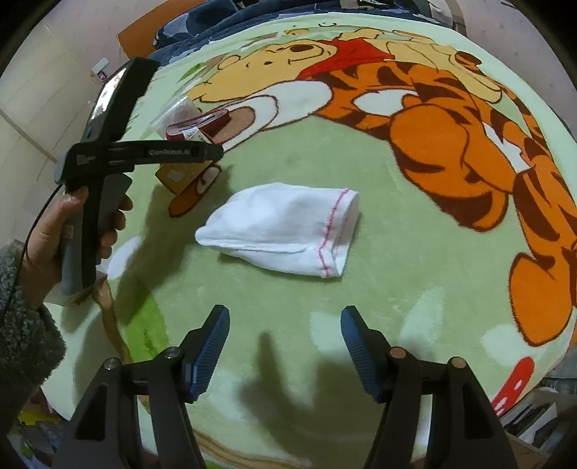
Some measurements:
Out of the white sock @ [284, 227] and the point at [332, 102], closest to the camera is the white sock @ [284, 227].
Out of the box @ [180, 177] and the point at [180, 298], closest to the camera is the point at [180, 298].
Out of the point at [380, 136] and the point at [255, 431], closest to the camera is the point at [255, 431].
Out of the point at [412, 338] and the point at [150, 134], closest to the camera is the point at [412, 338].
